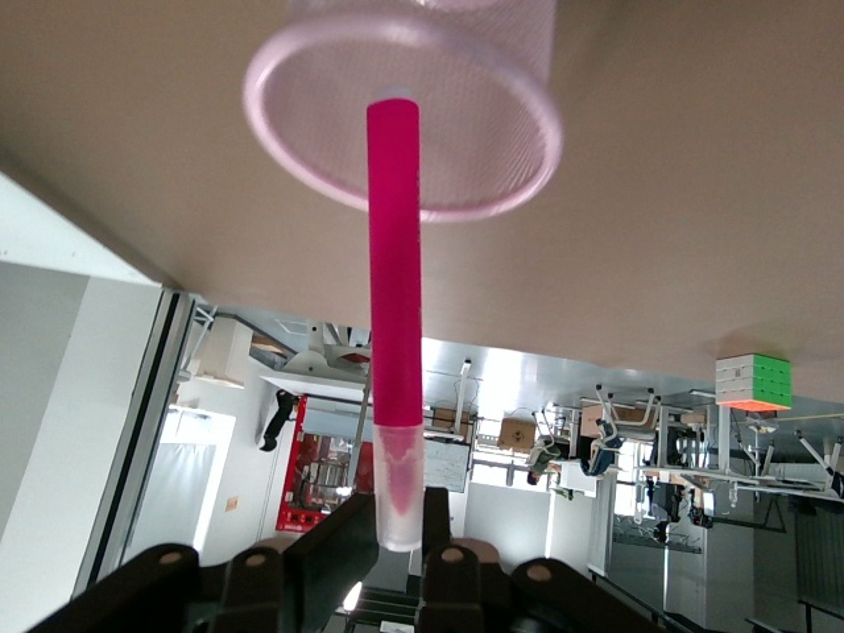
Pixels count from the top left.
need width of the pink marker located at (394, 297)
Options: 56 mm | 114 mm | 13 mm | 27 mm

13 mm

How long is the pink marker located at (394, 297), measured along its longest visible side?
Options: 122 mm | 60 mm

122 mm

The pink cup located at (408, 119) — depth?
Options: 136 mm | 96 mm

136 mm

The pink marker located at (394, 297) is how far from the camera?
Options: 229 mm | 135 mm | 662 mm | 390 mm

135 mm

